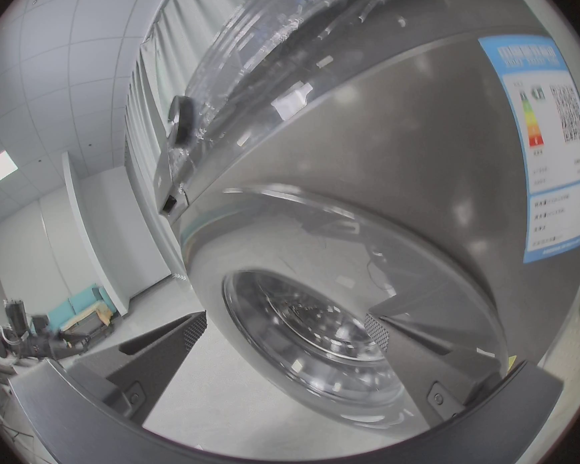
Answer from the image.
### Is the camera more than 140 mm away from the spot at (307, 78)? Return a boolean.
False

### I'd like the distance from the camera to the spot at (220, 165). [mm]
Approximately 129 mm

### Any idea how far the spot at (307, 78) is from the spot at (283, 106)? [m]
Approximately 0.020 m

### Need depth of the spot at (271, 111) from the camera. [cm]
Approximately 8.6 cm

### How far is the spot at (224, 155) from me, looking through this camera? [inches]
Approximately 4.8 in

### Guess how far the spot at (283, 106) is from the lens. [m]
Approximately 0.082 m

